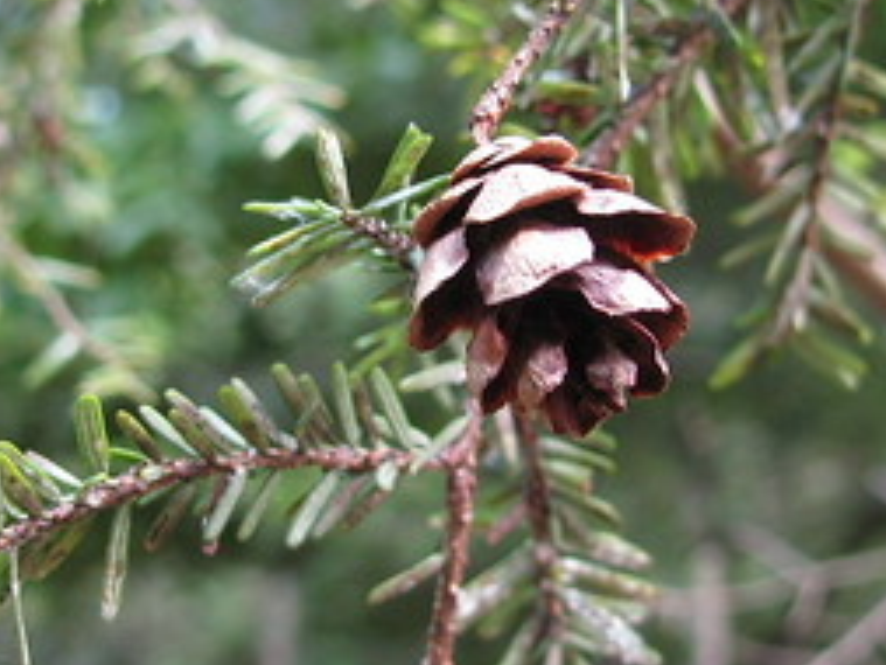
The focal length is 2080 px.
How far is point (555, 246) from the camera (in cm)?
12.1
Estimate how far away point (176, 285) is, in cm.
33.4
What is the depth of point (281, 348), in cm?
37.8
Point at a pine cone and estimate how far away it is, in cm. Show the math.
Pixel: (548, 281)
Endpoints: (464, 159), (625, 407)
Size in the image = √((625 − 464)² + (407 − 159)²) = 296 px
True size ≈ 1.7 cm
Depth = focal length × true size ÷ size in the image = 2080 × 1.7 ÷ 296 = 11.9 cm
